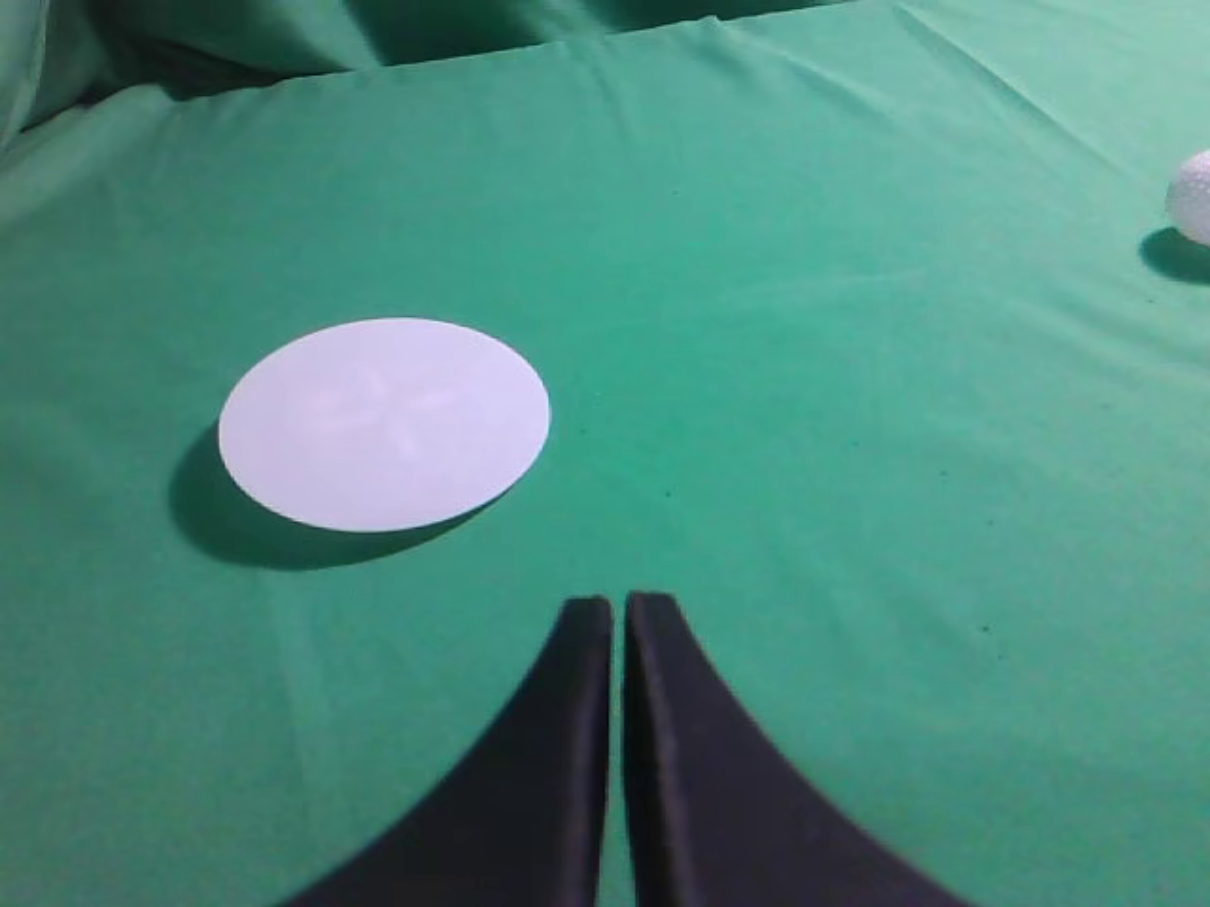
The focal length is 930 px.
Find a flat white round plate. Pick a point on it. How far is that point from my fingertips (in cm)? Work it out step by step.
Where the fingertips would meet: at (622, 666), depth ≈ 12.0 cm
Flat white round plate: at (382, 420), depth ≈ 34.2 cm
Ahead = object depth − fingertip depth = 34.2 − 12.0 = 22.2 cm
Right of the fingertips ≈ -8.4 cm
Down from the fingertips ≈ -3.2 cm
Total distance = √(ahead² + right² + down²) = √(22.2² + (-8.4)² + (-3.2)²) = 24.0 cm
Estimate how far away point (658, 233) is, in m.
0.45
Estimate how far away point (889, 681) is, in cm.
25.3
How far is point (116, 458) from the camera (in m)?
0.35
